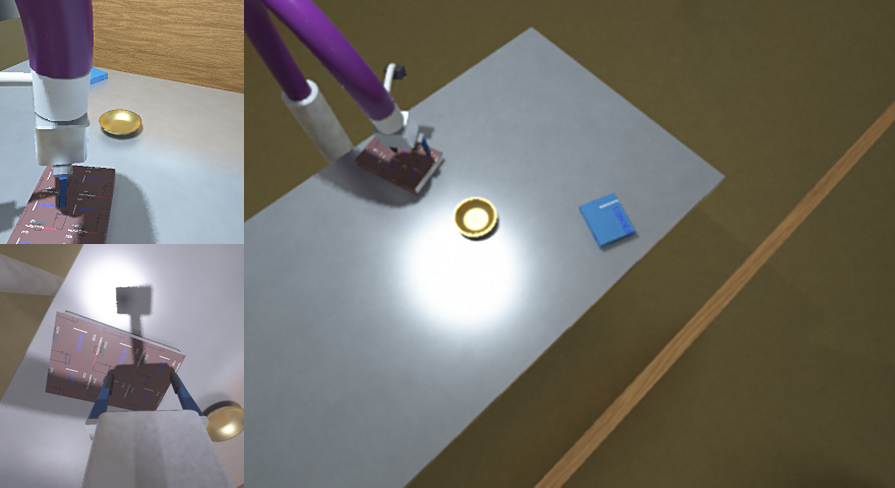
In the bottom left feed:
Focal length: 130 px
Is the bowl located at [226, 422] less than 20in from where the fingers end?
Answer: yep
